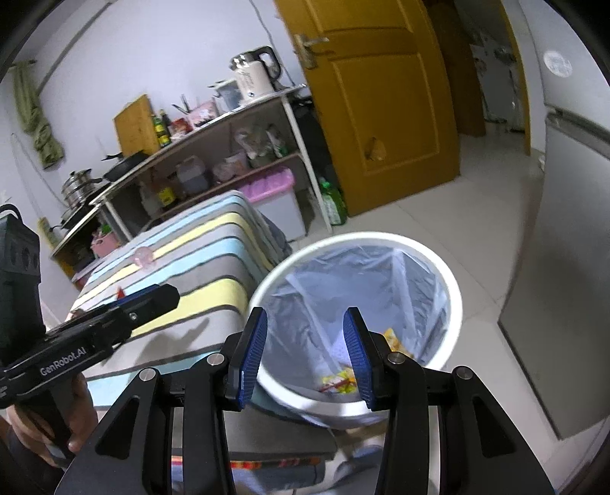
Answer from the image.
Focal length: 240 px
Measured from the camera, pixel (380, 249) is 31.5 cm away.
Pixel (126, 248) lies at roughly 54.8 cm from the camera.
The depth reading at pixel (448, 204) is 108.7 cm.
